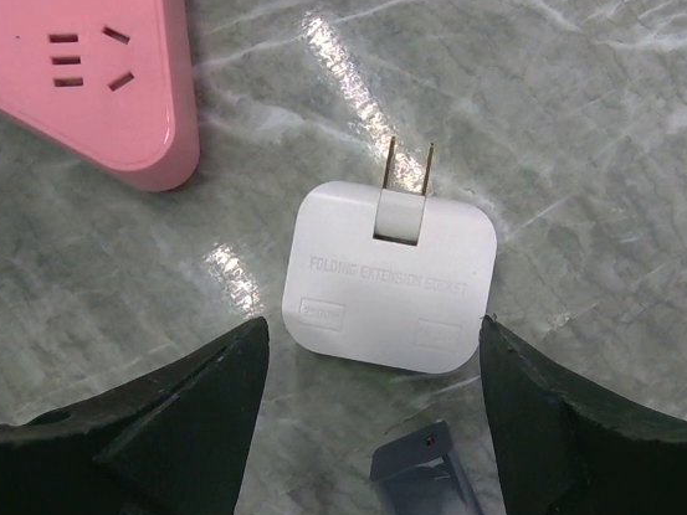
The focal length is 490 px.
In this photo, the way the pink socket block seen at (87, 56) must go, left or right, to reach the white plug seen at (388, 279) is right.
The answer for where the white plug is vertically in the image relative to the pink socket block seen at (87, 56) is down.
